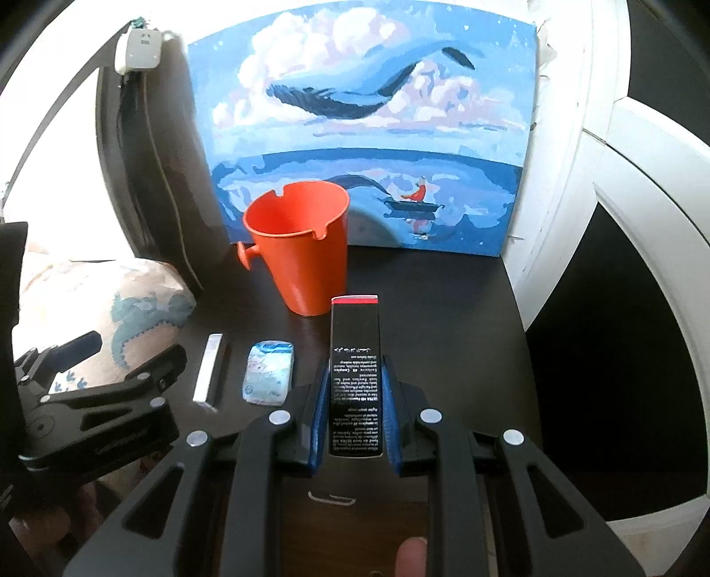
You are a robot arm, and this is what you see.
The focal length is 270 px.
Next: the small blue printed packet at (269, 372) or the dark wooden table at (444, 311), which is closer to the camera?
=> small blue printed packet
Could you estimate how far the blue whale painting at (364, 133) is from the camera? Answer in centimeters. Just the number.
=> 32.1
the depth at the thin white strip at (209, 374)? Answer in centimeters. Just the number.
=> 29.4
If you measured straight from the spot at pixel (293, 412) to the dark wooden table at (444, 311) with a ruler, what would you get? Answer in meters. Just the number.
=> 0.318
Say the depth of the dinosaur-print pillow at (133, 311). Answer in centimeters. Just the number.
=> 31.4
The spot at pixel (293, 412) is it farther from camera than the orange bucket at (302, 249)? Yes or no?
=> no
